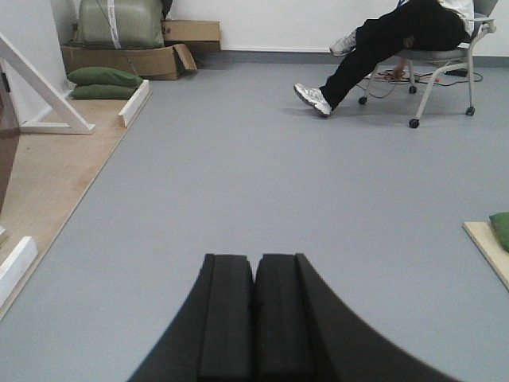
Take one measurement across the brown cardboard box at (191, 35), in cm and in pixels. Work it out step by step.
Physical size ≈ 23.7 cm
Edge pixels: (191, 21), (191, 51)
Apparent size = 51 - 21 = 30 px
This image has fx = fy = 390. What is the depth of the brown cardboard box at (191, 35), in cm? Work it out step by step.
Depth = focal length * physical size / apparent size = 390 * 23.7 / 30 = 308.1 cm
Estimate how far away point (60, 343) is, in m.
1.130
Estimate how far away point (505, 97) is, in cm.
300.6
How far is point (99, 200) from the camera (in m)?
1.740
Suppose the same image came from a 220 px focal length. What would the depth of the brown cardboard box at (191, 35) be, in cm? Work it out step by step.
Depth = focal length * physical size / apparent size = 220 * 23.7 / 30 = 173.8 cm
